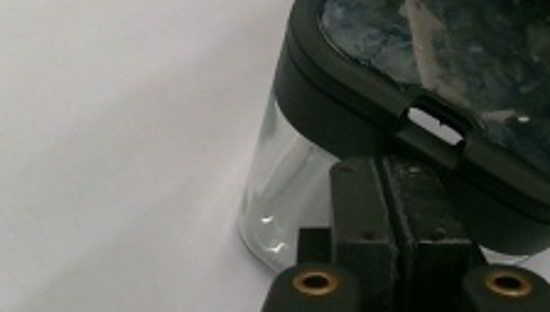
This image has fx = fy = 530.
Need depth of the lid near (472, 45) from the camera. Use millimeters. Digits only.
109
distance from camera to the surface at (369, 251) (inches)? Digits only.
2.9
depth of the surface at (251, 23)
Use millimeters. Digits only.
233
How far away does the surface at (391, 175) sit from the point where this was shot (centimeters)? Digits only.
8.6
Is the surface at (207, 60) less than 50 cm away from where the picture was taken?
Yes
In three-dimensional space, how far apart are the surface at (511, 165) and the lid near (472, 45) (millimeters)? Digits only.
30
